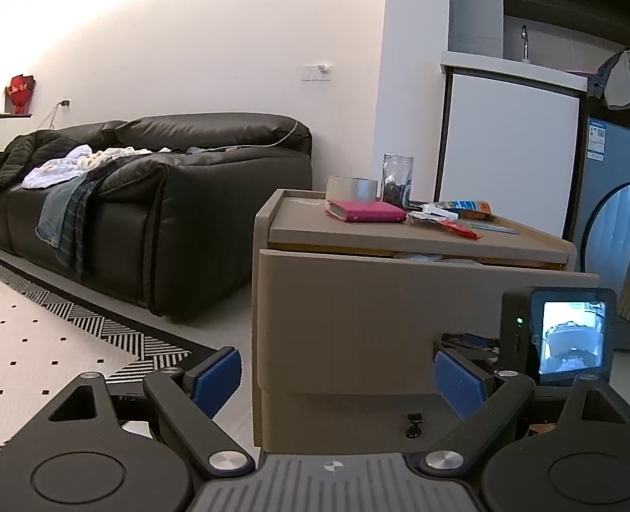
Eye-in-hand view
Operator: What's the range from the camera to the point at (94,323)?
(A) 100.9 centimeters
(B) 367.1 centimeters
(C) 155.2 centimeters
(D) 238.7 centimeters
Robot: (A)
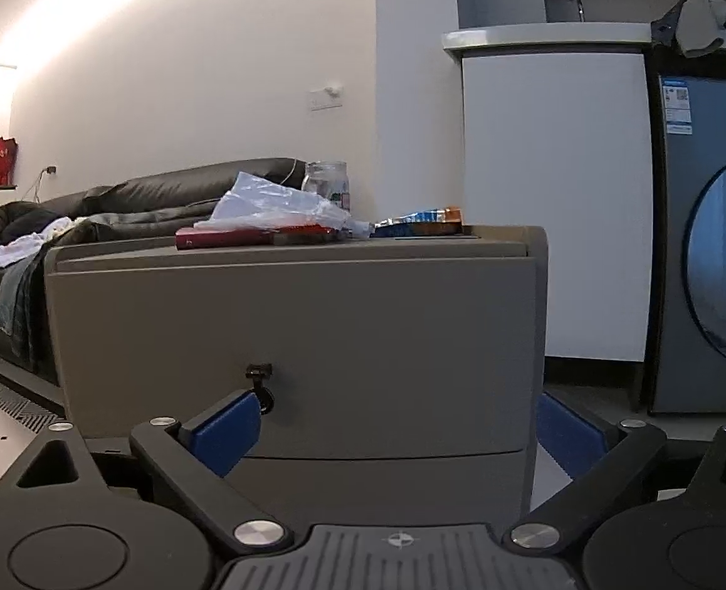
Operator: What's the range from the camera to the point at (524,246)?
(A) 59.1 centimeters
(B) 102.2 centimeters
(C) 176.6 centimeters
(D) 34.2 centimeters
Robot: (D)
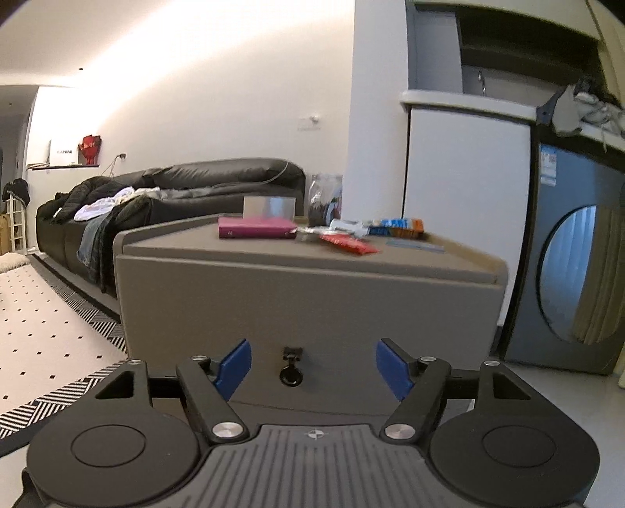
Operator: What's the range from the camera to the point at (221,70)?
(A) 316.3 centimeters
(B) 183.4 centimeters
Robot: (B)
